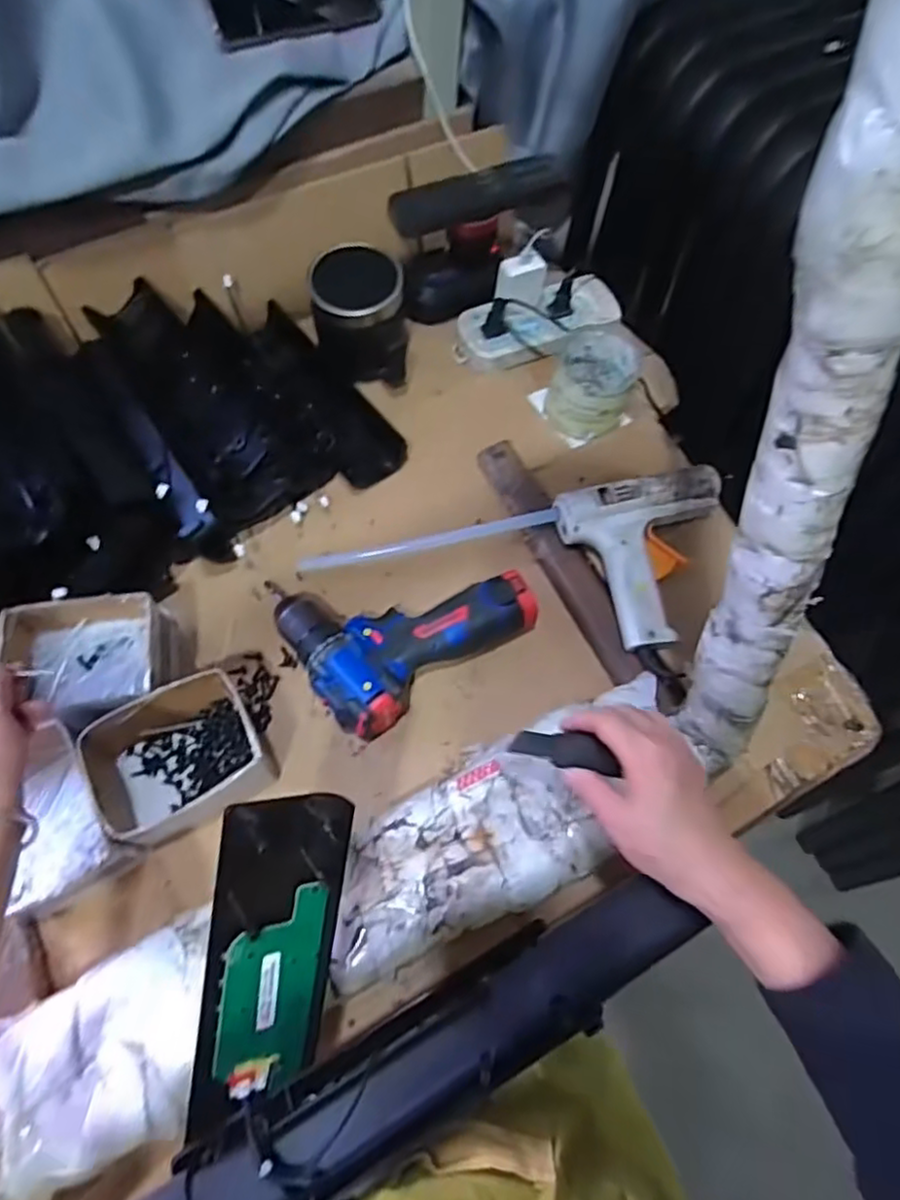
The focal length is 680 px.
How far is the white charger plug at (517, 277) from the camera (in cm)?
73.7
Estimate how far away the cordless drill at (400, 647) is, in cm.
61.3
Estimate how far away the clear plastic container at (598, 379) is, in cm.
70.5
